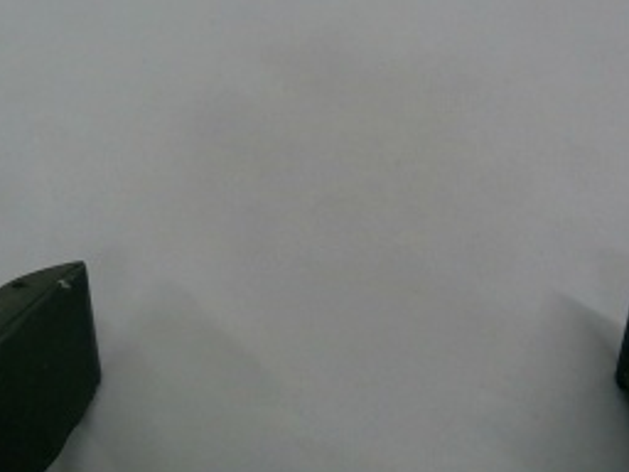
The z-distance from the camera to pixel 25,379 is 0.066 meters.
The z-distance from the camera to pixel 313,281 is 0.103 meters.
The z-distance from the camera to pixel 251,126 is 0.120 meters.
